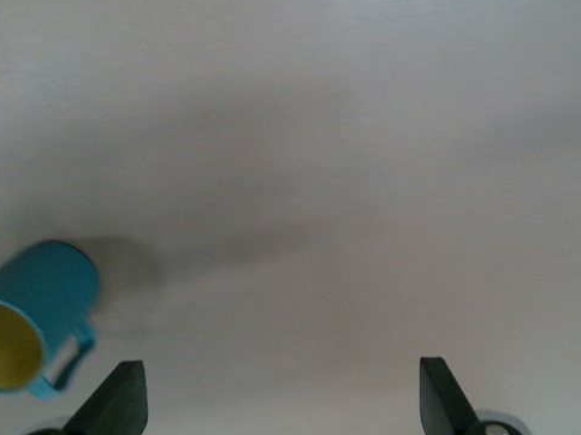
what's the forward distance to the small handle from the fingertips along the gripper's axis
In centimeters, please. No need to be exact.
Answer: 19 centimetres
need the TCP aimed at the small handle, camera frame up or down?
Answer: down
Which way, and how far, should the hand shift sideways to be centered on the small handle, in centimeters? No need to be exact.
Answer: left: 20 centimetres
